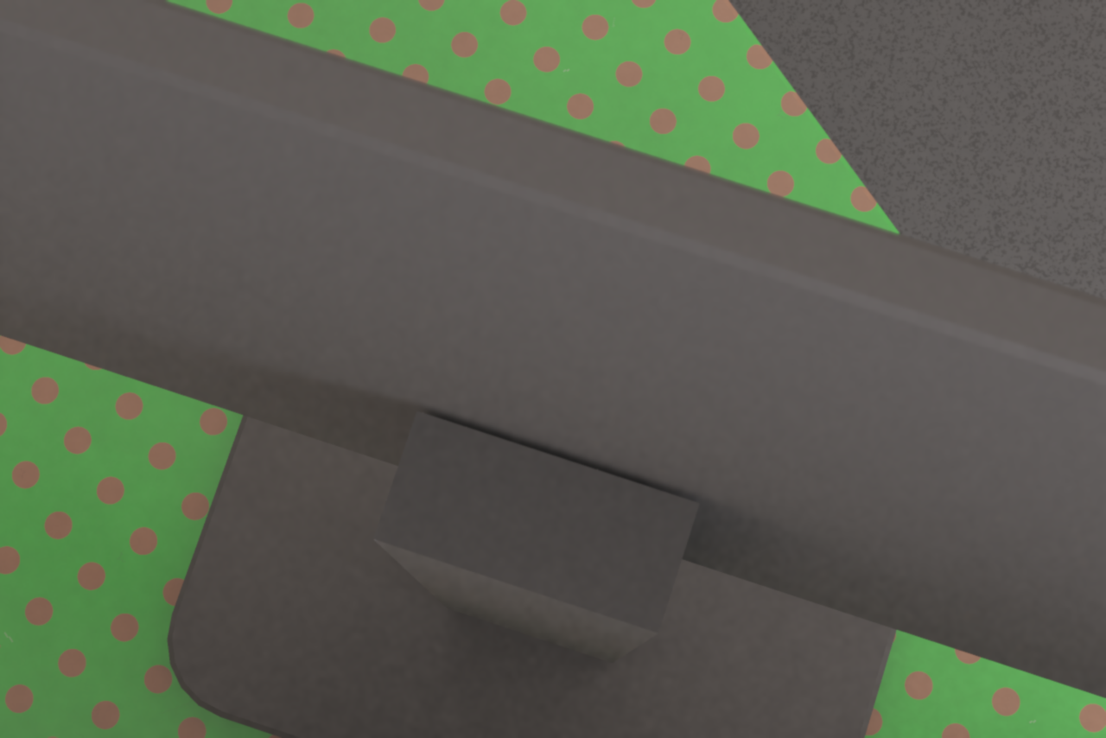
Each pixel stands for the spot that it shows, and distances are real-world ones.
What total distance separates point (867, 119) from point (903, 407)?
47.28 inches

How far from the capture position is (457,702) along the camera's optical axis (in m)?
0.629

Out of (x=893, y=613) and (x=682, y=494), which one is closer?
(x=682, y=494)

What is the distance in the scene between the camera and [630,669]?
0.631m

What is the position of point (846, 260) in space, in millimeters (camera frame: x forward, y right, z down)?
(191, 28, -10)

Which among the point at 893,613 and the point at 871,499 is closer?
the point at 871,499

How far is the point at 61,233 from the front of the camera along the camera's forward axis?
311 millimetres

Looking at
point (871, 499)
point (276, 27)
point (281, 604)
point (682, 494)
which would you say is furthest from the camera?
point (276, 27)

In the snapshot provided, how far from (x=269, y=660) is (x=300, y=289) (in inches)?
14.23

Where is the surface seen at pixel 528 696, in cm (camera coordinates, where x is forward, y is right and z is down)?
(63.0, -0.8, 10.3)

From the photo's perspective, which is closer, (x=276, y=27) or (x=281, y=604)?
(x=281, y=604)

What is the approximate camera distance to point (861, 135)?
140.3 centimetres

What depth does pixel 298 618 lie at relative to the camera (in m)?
0.633

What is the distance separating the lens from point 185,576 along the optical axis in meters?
0.638

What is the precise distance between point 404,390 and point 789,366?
0.142m

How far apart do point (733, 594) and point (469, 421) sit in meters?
0.278

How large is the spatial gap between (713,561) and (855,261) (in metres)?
0.300

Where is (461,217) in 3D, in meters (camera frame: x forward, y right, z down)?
(0.209, -0.010, -0.016)

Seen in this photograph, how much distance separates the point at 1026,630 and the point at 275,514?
11.56 inches

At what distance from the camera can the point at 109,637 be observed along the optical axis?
0.642 m

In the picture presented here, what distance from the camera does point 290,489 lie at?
0.640 m

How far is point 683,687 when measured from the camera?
2.067 ft

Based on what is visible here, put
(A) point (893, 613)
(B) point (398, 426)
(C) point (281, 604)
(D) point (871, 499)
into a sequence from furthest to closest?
1. (C) point (281, 604)
2. (A) point (893, 613)
3. (B) point (398, 426)
4. (D) point (871, 499)
